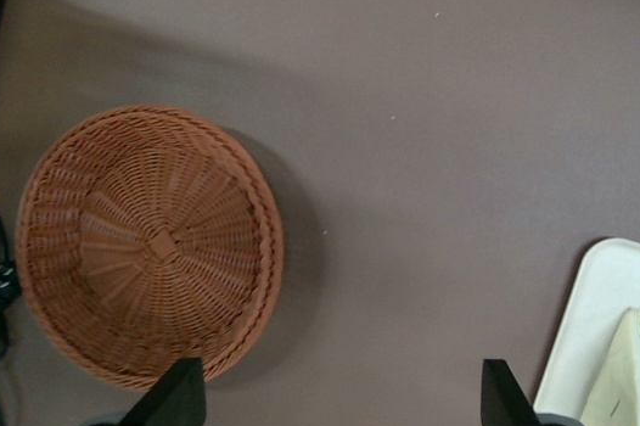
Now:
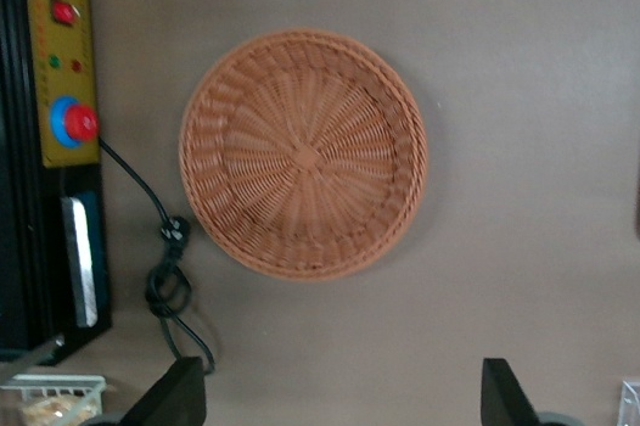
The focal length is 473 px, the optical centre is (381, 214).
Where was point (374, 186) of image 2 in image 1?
[225, 299]
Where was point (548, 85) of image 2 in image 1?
[451, 248]
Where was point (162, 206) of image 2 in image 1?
[6, 245]
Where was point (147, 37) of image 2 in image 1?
[47, 66]
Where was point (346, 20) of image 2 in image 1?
[251, 110]
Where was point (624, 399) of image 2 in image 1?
out of view
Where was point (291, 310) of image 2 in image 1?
[106, 402]
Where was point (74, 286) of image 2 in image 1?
out of view
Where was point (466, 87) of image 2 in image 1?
[360, 221]
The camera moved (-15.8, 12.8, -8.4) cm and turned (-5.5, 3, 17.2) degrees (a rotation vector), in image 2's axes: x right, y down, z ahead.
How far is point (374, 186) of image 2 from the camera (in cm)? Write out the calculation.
Match in image 1: (225, 299)
Lens distortion: small
Corrected for the turn = (225, 299) rotated by (5.5, -3, -17.2) degrees = (226, 300)
Disparity in x = 226 - 374 = -148 px
Pixels from centre = 226 - 381 = -155 px
Depth = (focal length * move right - pixels from centre * move ahead) / disparity = (473 * (-15.8) - (-155) * (-8.4)) / (-148) = (-7473.4 - 1302) / (-148) = -8775.4 / (-148) = 59.3 cm
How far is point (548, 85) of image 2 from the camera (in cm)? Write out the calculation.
Match in image 1: (451, 248)
Lens distortion: small
Corrected for the turn = (451, 248) rotated by (5.5, -3, -17.2) degrees = (426, 185)
Disparity in x = 426 - 548 = -122 px
Pixels from centre = 426 - 381 = 45 px
Depth = (focal length * move right - pixels from centre * move ahead) / disparity = (473 * (-15.8) - 45 * (-8.4)) / (-122) = (-7473.4 - (-378)) / (-122) = -7095.4 / (-122) = 58.2 cm
